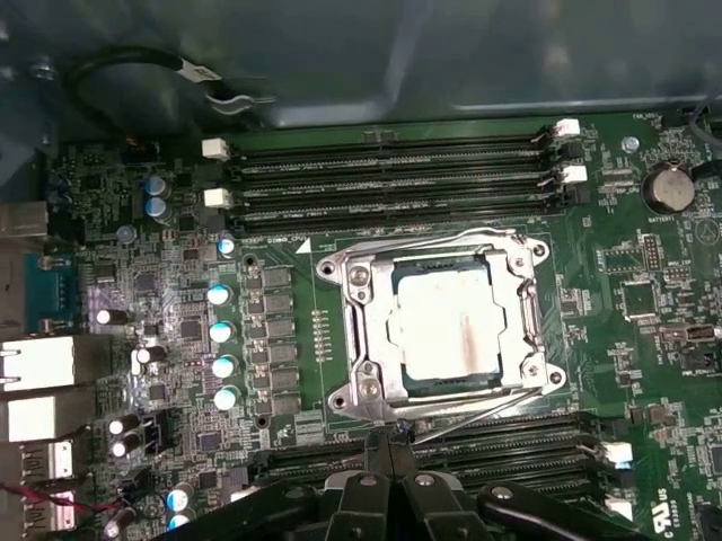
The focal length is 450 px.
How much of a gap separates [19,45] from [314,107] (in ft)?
0.331

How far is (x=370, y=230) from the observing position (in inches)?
7.72

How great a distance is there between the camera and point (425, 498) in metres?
0.098

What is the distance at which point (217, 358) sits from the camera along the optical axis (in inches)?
7.00

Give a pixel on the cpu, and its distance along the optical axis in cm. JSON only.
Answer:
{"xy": [446, 328], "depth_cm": 18.7}

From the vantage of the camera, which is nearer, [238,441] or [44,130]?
[44,130]

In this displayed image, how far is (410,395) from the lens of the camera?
0.615 feet

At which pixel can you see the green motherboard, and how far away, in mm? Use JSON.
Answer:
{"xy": [632, 338], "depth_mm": 202}

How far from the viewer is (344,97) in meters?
0.184

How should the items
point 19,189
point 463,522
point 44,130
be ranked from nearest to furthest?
1. point 463,522
2. point 44,130
3. point 19,189

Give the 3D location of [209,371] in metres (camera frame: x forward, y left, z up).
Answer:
(0.185, 0.062, -0.039)

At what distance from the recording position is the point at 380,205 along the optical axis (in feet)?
0.648

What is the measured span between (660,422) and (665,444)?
0.036 feet

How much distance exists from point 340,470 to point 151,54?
164mm

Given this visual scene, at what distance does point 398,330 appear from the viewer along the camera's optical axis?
0.187m

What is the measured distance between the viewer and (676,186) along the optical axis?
20.5cm

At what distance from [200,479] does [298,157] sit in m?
0.140

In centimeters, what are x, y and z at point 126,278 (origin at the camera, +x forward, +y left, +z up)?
(18.6, 9.7, -0.1)

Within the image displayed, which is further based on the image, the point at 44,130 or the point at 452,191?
the point at 452,191
